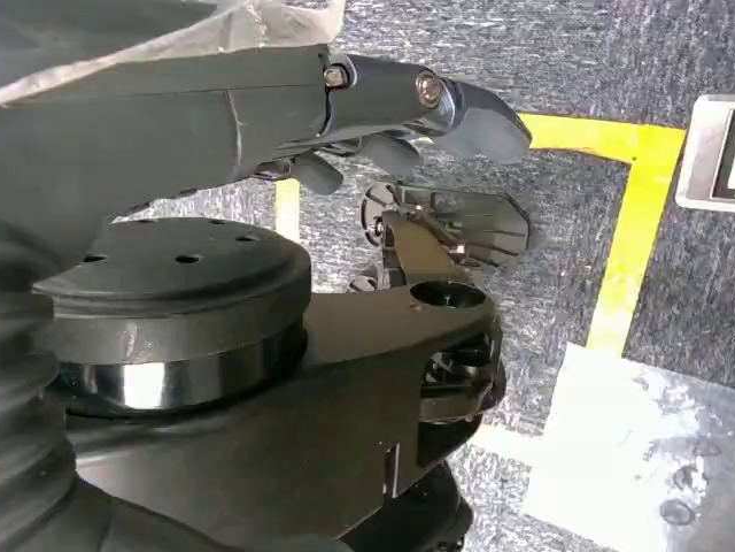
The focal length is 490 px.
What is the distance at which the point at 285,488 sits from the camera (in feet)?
0.649

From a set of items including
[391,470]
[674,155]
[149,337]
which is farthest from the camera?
[674,155]

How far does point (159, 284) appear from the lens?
16.0cm

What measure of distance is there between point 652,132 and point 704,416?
34.2 centimetres

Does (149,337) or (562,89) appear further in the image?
(562,89)

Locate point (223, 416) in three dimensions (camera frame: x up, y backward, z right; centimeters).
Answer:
(-4.9, -17.3, -5.0)

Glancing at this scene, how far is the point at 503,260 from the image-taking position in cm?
62.1

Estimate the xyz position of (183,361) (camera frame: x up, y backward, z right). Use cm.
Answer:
(-2.8, -16.3, -6.0)

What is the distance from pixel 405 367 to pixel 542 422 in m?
0.512

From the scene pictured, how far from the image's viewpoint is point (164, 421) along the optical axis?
0.166 meters

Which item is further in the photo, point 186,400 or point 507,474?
point 507,474

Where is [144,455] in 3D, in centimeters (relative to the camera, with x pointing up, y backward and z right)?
(-5.9, -16.3, -7.3)

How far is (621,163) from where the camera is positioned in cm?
53.3

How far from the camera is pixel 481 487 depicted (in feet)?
2.429

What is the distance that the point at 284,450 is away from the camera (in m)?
0.192

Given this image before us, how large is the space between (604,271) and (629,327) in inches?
2.92

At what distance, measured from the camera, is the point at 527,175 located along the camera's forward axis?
584 millimetres

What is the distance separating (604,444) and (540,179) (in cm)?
35.8

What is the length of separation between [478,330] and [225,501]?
0.152 meters

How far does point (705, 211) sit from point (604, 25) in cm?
22.4

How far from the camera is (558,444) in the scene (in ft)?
2.169

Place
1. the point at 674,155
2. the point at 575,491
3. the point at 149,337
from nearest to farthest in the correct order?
the point at 149,337 < the point at 674,155 < the point at 575,491

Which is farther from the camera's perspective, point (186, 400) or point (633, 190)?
point (633, 190)
